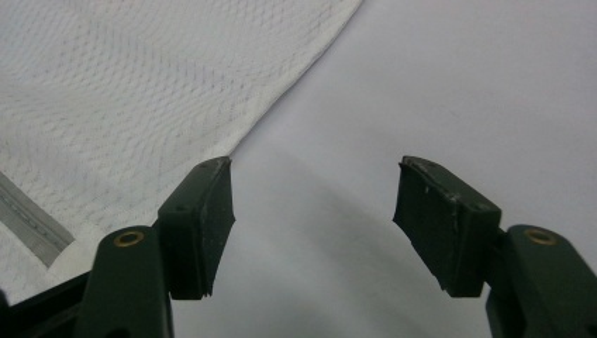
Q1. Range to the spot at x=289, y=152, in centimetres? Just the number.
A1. 15.2

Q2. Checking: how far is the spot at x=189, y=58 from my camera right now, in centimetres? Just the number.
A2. 18.3

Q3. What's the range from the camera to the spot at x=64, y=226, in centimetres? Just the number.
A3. 14.6

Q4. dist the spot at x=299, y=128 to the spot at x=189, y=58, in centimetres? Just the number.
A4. 8.4

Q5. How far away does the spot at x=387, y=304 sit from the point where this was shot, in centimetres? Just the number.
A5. 11.9

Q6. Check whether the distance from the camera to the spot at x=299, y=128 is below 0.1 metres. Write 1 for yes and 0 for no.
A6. 0

